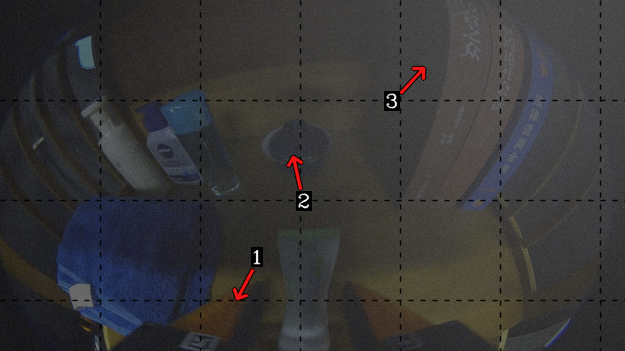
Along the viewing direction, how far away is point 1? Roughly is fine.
10 centimetres

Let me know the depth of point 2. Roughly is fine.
21 centimetres

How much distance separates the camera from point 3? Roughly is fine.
12 centimetres

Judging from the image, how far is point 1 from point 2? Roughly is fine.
15 centimetres

